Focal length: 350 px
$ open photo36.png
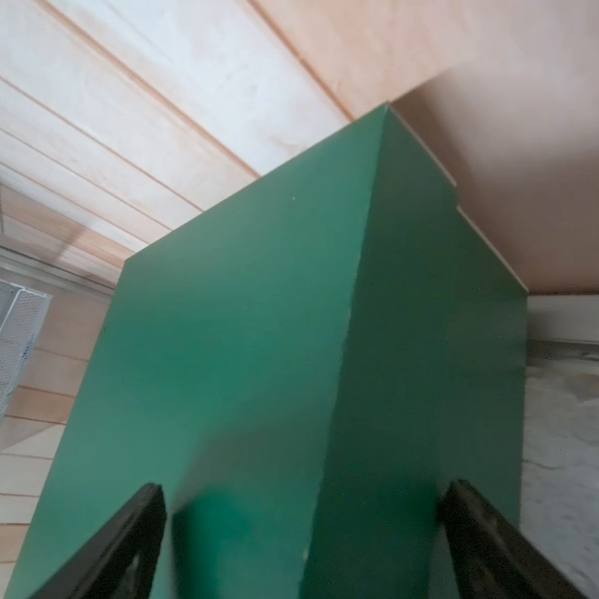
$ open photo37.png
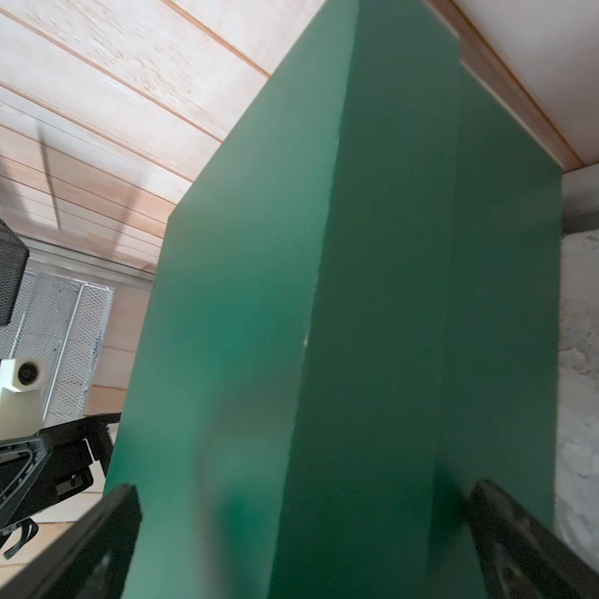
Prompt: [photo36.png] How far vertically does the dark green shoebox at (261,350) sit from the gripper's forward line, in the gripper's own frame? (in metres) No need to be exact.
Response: up: 0.03

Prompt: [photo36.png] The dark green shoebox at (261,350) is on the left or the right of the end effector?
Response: left

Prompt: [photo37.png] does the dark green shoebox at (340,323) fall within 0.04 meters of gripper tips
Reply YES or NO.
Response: NO

